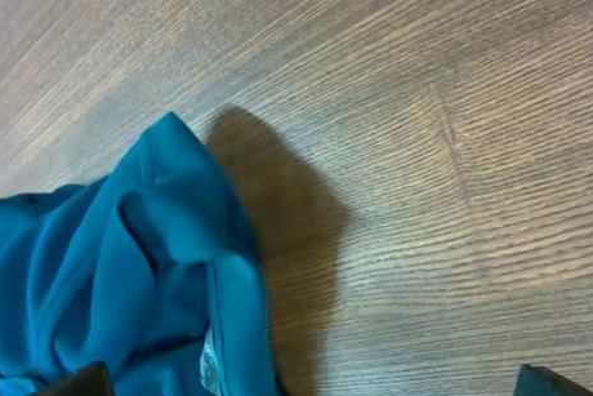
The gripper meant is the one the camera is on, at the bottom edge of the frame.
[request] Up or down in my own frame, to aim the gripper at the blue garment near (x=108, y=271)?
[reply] Move the gripper down.
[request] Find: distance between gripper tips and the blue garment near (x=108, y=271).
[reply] The blue garment near (x=108, y=271) is 16 centimetres away.
